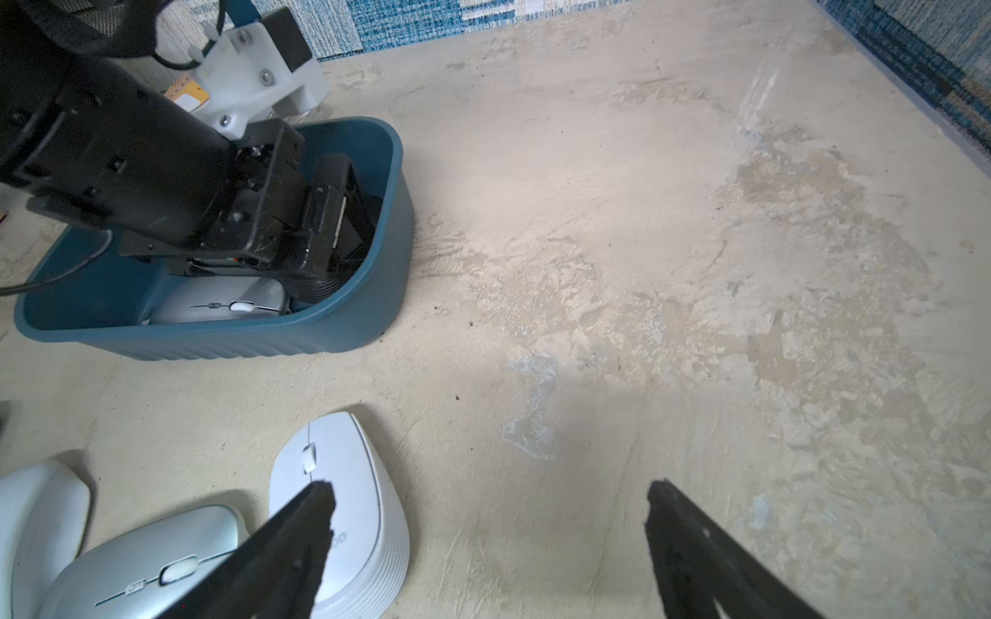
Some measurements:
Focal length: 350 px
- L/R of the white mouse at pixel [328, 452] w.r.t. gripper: Left.
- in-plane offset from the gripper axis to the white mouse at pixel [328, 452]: 88mm to the left, 62mm down.
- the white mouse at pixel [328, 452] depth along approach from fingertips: 72mm.
